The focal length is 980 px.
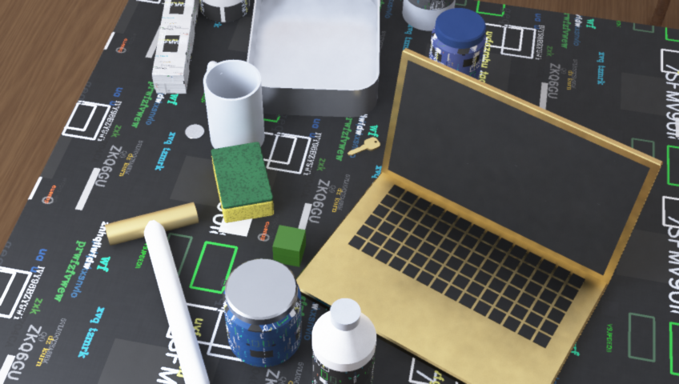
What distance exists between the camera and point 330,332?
0.98 metres

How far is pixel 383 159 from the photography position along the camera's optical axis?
1294 mm

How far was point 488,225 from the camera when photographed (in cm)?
121.5

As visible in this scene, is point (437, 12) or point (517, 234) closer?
point (517, 234)

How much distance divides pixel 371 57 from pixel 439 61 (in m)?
0.18

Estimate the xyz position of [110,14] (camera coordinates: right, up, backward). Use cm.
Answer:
(-56.6, 43.9, -243.5)

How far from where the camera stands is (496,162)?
115.1 centimetres

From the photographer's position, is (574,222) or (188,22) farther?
(188,22)

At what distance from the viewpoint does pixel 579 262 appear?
1.17 meters

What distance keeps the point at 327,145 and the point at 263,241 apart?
0.577 feet

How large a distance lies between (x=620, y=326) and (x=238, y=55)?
2.122 ft

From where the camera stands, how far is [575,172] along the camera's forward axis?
1.10 metres

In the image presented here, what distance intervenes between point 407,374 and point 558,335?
0.18 meters

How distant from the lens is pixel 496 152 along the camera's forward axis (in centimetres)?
114.3

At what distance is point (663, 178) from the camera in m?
1.28

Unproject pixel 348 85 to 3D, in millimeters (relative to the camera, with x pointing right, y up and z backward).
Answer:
(13, 149, -1374)

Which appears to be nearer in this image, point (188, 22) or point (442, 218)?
point (442, 218)
